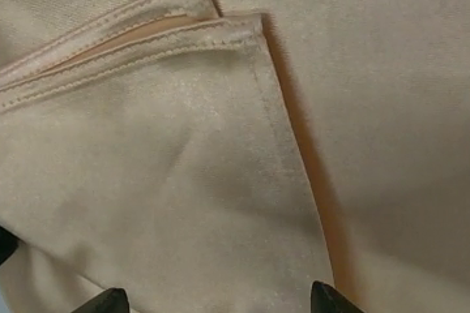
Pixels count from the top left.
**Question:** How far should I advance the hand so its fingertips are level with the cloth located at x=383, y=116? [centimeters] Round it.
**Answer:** approx. 4 centimeters

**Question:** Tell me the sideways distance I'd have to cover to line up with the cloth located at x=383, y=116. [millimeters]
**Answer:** right 49 millimeters

